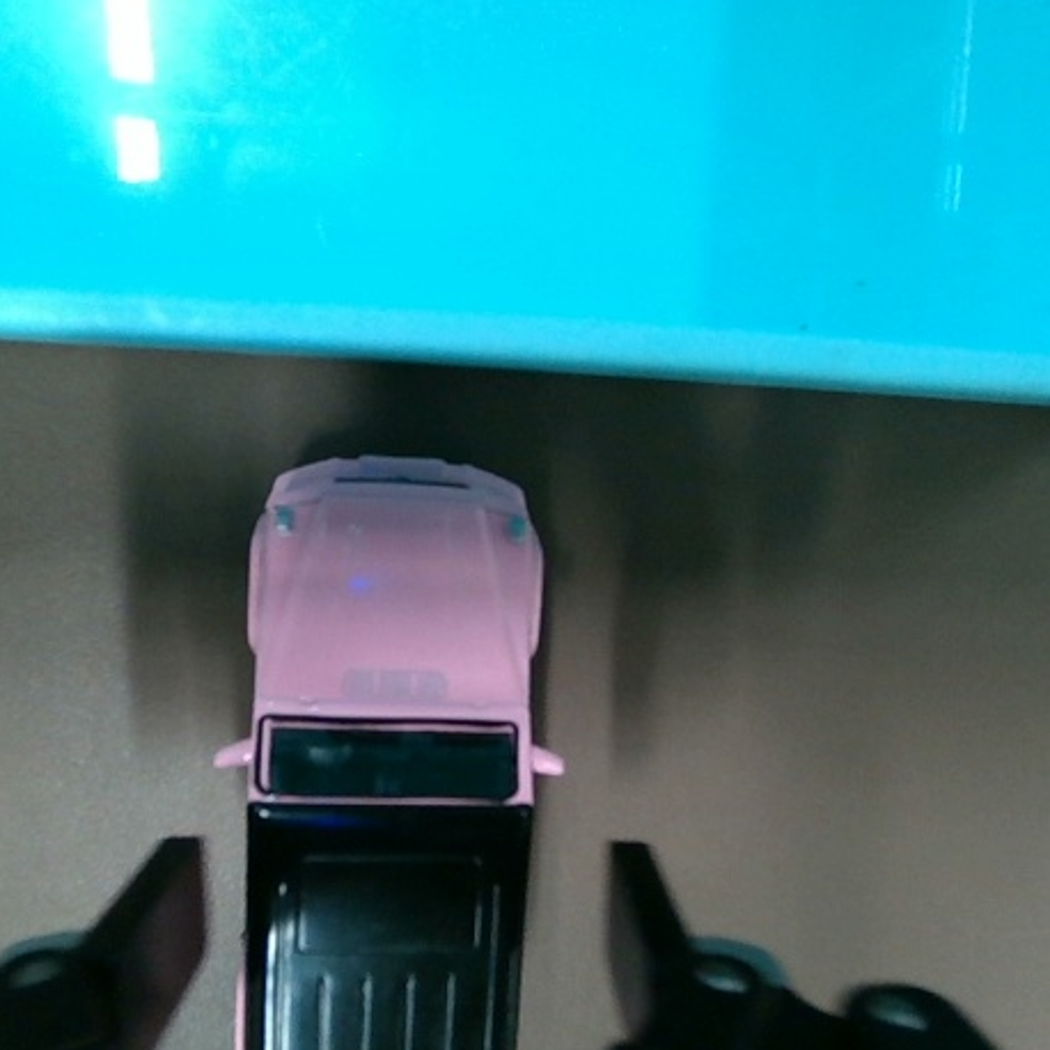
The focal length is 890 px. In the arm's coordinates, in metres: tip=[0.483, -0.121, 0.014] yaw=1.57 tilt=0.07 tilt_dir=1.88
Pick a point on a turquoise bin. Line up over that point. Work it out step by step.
Turquoise bin: at (81, 138)
Going straight down, the gripper lands at: (412, 876)
Error right in the image ≈ -0.065 m
Error up in the image ≈ 0.143 m
Image right, in the arm's axes = (cos(yaw), sin(yaw)) = (cos(1.57), sin(1.57)) = (0.001, 1.000)
Image up, in the arm's axes = (-sin(yaw), cos(yaw)) = (-1.000, 0.001)
Move = error right × image right + error up × image up = -0.065 × (0.001, 1.000) + 0.143 × (-1.000, 0.001) = (-0.143, -0.065) m
New position = tip + move = (0.483, -0.121) + (-0.143, -0.065) = (0.340, -0.186) m
Length of the move = √((-0.143)² + (-0.065)²) = 0.157 m
Lined up to begin with (within 0.02 m)? 0.157 ≥ 0.02, so no
